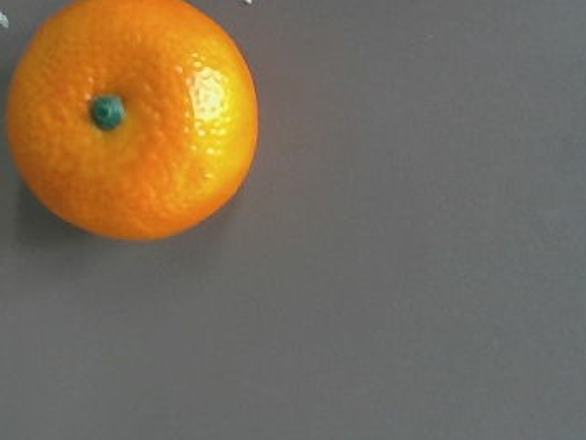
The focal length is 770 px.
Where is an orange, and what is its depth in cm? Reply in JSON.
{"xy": [133, 101], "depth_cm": 20.0}
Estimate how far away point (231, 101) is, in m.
0.207
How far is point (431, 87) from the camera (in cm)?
24.4
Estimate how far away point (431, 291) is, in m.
0.242
